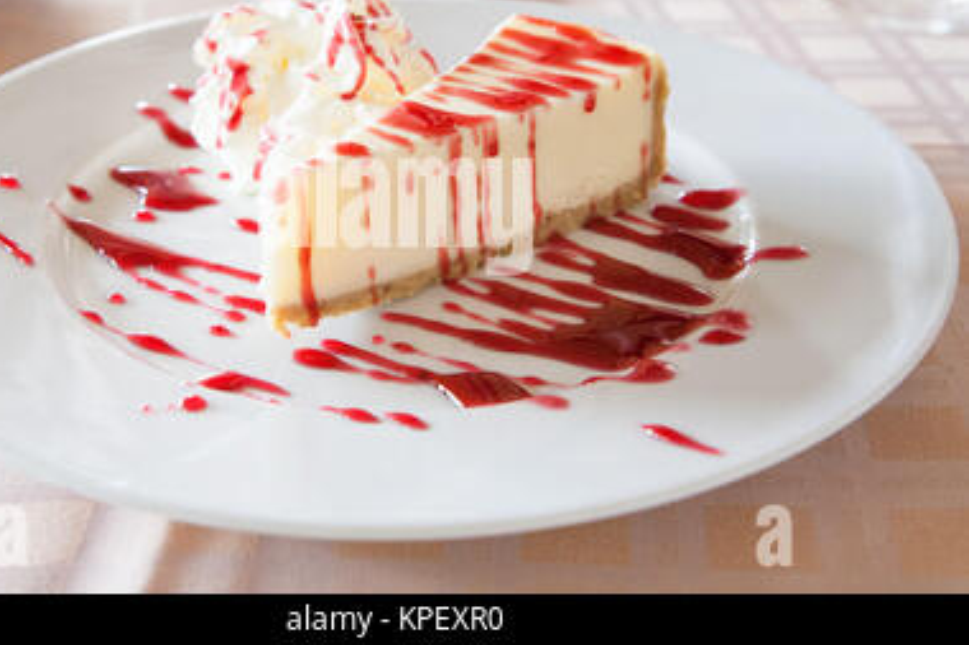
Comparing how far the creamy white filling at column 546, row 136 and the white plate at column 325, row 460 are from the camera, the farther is the creamy white filling.
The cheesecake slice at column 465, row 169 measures 5.0 centimeters across.
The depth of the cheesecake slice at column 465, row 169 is 48.5 centimeters.
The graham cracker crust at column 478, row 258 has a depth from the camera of 49.4 centimeters.
